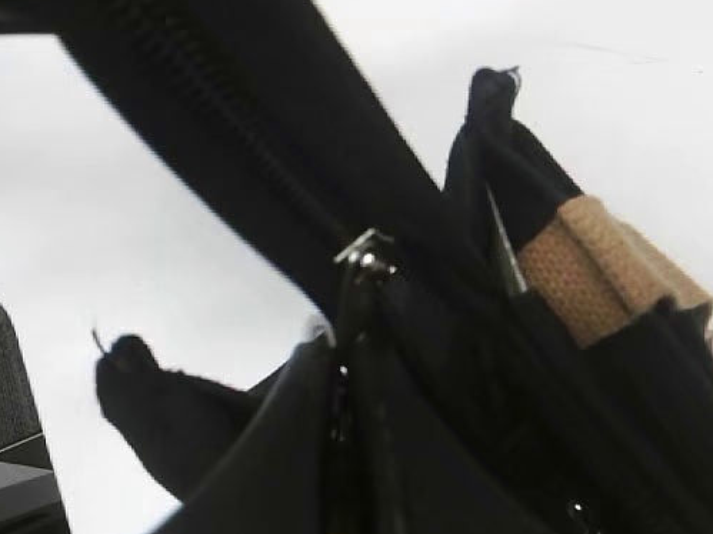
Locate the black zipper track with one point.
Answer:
(177, 74)

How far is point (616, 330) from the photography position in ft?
0.515

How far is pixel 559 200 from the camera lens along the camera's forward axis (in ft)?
0.524

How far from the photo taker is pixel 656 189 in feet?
1.084

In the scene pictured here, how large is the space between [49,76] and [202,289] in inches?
6.18

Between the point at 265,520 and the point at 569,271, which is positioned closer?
the point at 265,520

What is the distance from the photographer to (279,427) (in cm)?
9.0

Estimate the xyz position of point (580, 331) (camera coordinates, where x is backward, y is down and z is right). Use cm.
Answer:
(-16.0, 1.5, 5.1)

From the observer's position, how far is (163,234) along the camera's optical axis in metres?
0.356

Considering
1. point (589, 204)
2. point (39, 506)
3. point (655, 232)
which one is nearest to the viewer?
point (589, 204)

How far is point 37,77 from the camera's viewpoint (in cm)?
39.0

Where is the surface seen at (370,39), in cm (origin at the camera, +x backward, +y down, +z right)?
(-36.8, -12.0, 0.8)

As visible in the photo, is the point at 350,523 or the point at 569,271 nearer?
the point at 350,523

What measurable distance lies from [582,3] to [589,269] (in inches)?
10.06

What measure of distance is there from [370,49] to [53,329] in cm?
21.4

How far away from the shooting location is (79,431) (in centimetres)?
33.1

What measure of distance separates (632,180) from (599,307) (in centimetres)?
19.6

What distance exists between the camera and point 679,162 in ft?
1.096
